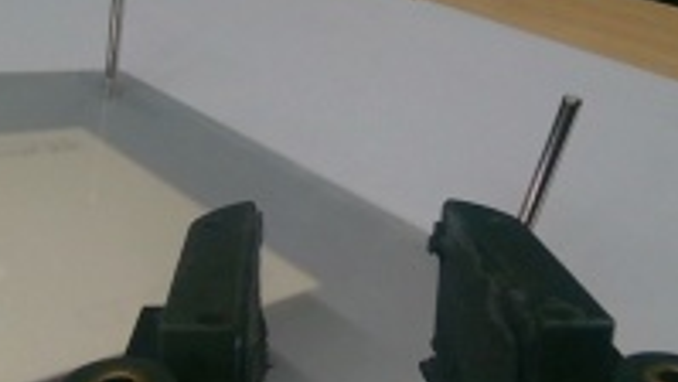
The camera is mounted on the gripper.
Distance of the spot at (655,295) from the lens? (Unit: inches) 9.7 inches.
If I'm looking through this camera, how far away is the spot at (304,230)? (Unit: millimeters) 267 millimeters.
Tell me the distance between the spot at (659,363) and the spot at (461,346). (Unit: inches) 0.9 inches.
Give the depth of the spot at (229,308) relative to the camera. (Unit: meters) 0.077 meters.
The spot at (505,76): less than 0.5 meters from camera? Yep.
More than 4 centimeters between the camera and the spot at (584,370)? Yep.
